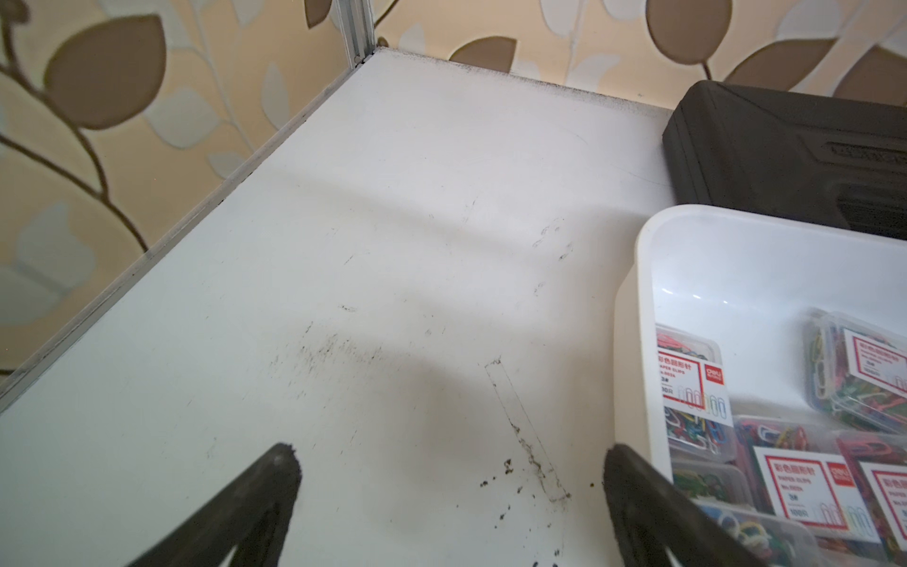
Input: tool tip to the white storage box near x=732, y=276, distance please
In cm, please.
Output: Approx. 25 cm.
